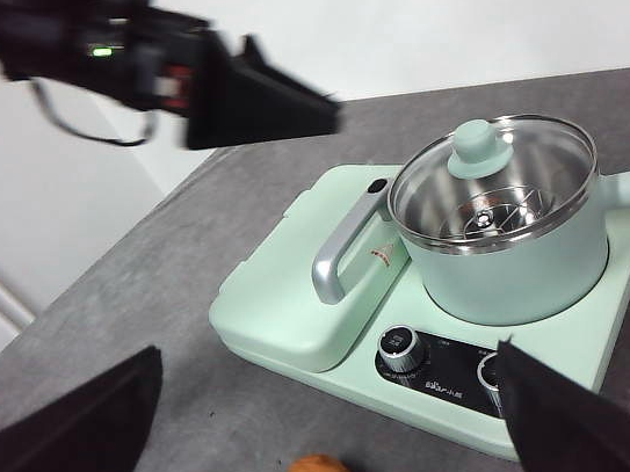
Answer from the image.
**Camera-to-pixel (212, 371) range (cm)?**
59.8

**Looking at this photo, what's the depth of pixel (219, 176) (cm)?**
100.5

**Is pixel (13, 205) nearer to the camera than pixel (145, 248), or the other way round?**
pixel (145, 248)

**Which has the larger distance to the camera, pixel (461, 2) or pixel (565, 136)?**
pixel (461, 2)

